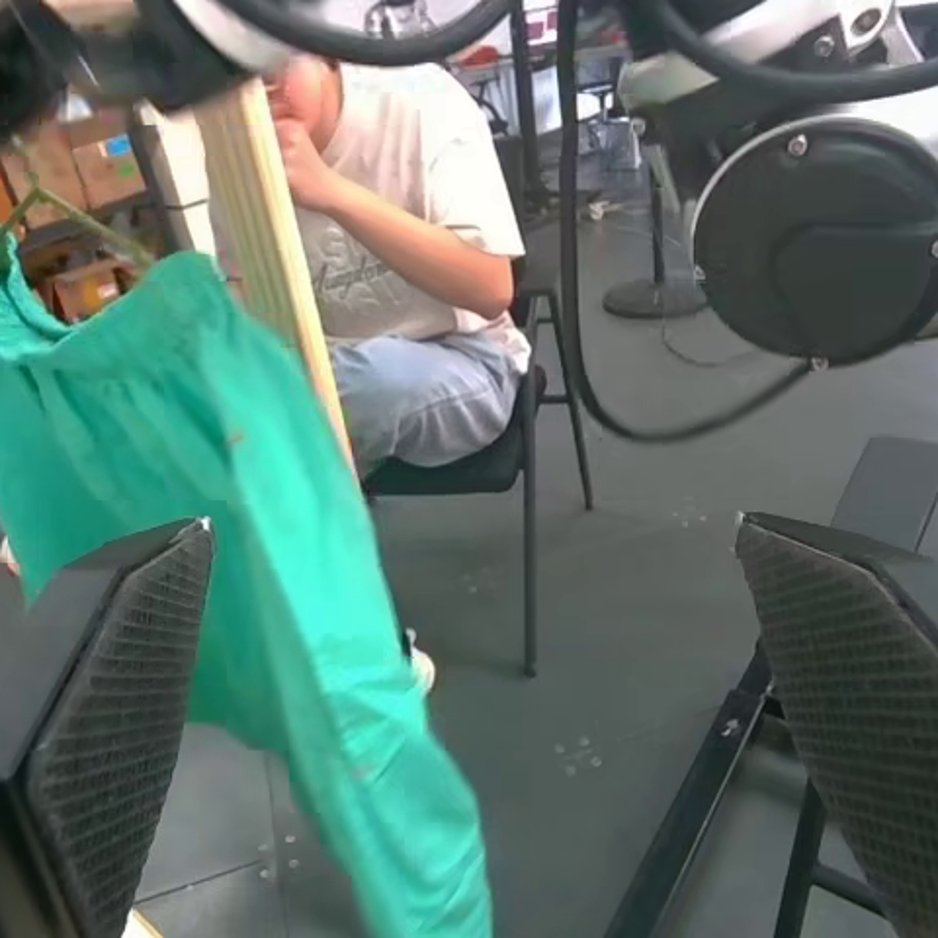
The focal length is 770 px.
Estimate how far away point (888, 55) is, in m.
0.217
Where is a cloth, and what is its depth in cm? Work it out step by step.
Location: (428, 401)
Endpoints: (422, 343), (440, 464)
Apparent span = √((440 − 422)² + (464 − 343)²) = 122 px
Physical span ≈ 16.9 cm
Distance from the camera = focal length × physical span ÷ apparent span = 770 × 16.9 ÷ 122 = 106.7 cm
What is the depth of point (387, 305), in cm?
101.9
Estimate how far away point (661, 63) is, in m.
0.225
